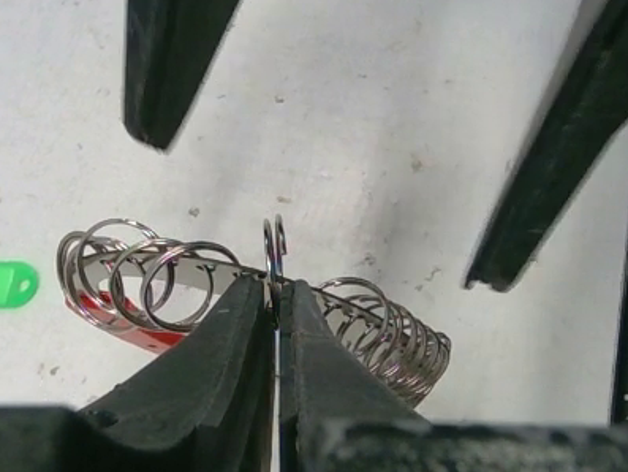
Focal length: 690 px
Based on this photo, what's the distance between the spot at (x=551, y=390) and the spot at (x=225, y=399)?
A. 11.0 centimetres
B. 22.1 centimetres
B. 22.1 centimetres
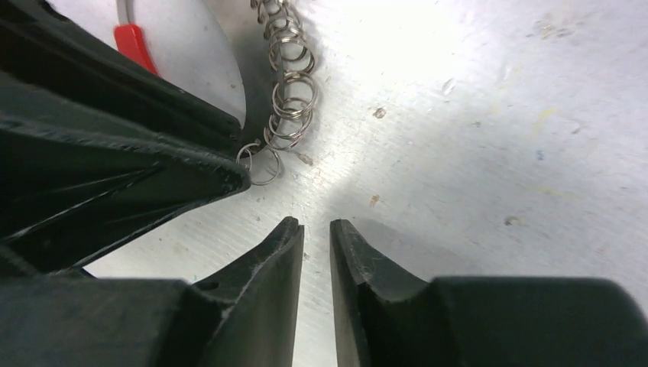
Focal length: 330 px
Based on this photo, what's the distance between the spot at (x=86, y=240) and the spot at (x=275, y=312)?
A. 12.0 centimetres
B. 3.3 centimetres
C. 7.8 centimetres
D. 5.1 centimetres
C. 7.8 centimetres
